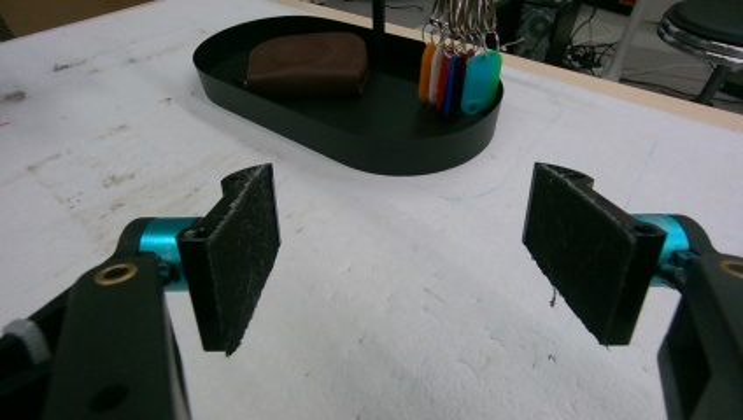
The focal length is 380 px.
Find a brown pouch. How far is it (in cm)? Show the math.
Position in the image: (307, 65)
Edge pixels: (249, 64), (367, 64)
Size in pixels = 367 - 249 = 118 px
True size ≈ 10.5 cm
Depth = focal length * true size / size in pixels = 380 * 10.5 / 118 = 33.8 cm
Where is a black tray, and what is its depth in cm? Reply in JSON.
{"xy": [391, 144], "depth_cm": 24.5}
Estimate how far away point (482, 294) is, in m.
0.194
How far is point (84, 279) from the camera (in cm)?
6.9
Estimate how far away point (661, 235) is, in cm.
7.0
